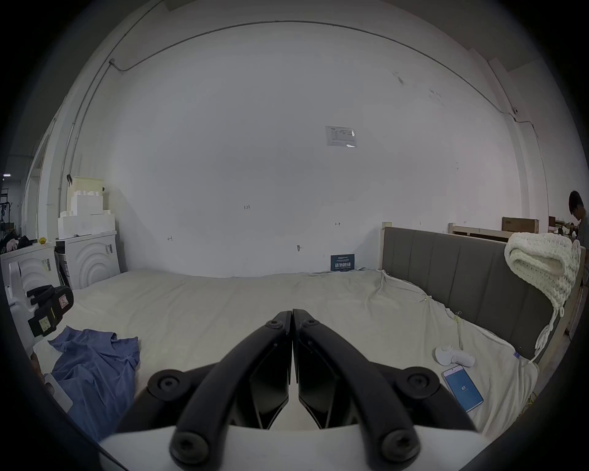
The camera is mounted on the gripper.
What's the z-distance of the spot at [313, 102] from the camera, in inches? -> About 42.0 in from the camera.
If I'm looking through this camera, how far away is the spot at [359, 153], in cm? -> It's 113.0 cm away.
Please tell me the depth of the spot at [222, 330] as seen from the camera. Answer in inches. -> That's 20.3 in.
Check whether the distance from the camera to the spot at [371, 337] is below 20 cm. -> no
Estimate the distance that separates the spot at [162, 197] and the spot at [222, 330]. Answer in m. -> Around 1.156 m.
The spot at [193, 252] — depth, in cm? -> I'd estimate 114.0 cm.
